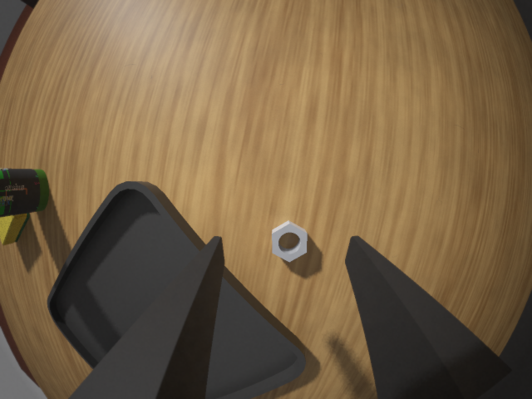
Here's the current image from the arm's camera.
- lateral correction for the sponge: 37.7 centimeters to the left
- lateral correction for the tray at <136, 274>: 13.4 centimeters to the left
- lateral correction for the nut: 1.1 centimeters to the right
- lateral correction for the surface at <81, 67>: 23.8 centimeters to the left
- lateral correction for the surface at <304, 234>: 1.8 centimeters to the right
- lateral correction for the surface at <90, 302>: 22.1 centimeters to the left
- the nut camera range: 16.5 centimeters
